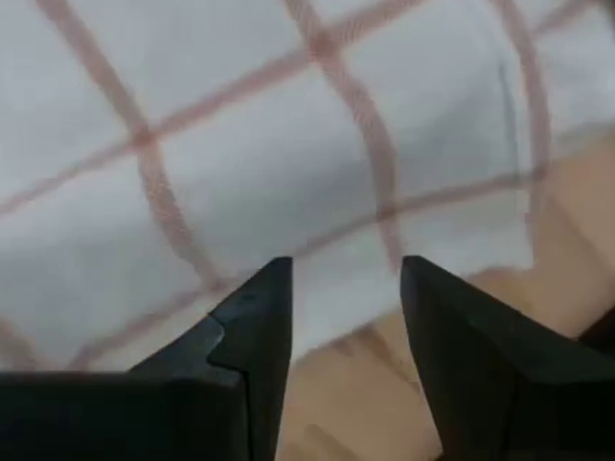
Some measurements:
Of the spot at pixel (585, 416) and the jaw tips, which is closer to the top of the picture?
the jaw tips
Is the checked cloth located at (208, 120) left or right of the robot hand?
left
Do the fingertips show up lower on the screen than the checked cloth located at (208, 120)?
yes
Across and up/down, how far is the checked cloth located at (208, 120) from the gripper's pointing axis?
left 42 millimeters, up 28 millimeters
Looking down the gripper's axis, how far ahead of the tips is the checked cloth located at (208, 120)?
55 millimeters
